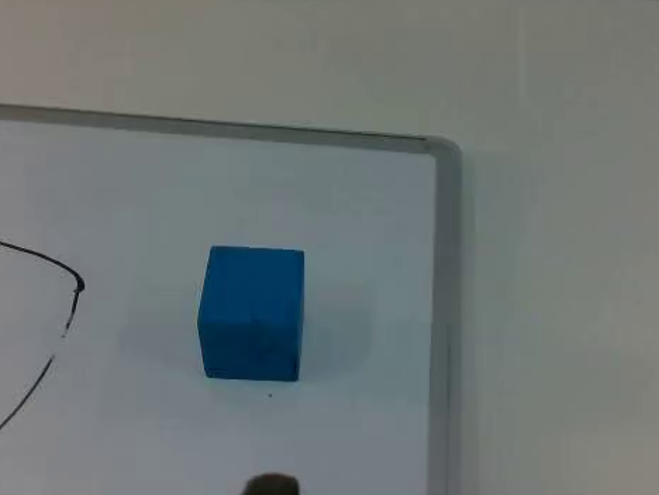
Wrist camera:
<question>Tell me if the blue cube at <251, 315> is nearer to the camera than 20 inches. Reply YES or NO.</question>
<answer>YES.</answer>
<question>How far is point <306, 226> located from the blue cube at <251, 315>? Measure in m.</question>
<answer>0.130 meters.</answer>
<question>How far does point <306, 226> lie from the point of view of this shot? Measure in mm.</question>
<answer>531 millimeters.</answer>
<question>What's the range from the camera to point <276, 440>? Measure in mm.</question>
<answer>424 millimeters.</answer>
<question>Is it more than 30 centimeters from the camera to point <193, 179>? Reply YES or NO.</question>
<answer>YES.</answer>
